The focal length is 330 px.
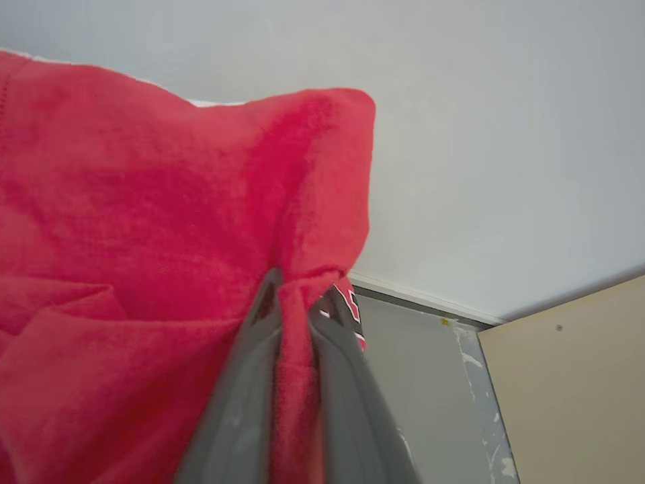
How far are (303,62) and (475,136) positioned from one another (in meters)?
0.211

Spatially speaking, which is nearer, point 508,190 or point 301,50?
point 301,50

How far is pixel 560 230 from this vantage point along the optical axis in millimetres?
512

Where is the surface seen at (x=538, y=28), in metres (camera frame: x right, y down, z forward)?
(0.195, -0.193, 0.312)

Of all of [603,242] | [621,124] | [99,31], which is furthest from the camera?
[603,242]

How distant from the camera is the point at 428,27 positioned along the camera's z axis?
311mm

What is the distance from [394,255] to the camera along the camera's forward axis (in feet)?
1.838

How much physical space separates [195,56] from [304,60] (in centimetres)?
10.5

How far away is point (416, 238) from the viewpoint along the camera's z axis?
527 mm

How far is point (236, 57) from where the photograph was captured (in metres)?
0.325

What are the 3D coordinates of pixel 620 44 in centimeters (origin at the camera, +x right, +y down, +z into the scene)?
(27.9, -18.6, 31.8)

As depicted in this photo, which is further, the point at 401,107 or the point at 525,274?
the point at 525,274

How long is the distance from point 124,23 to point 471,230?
493 mm

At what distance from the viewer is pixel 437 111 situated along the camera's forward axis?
0.373m

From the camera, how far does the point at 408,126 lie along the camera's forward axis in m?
0.386

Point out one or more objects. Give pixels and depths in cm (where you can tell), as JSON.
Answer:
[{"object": "red garment", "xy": [99, 221]}, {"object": "pale wall", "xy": [516, 134], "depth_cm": 39.3}]

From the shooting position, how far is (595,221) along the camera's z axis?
497 millimetres

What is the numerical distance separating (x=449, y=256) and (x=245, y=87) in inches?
15.96
